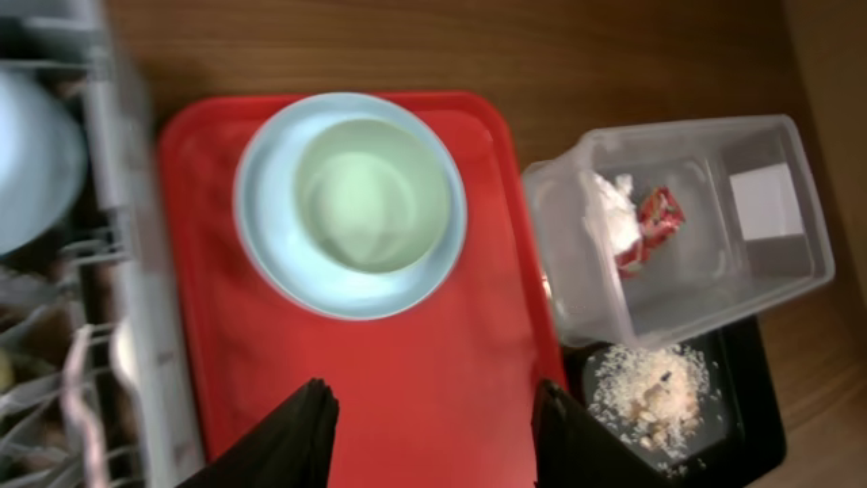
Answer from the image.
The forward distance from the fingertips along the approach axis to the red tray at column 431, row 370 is 216 mm.
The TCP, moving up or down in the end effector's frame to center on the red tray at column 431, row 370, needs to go 187 mm down.
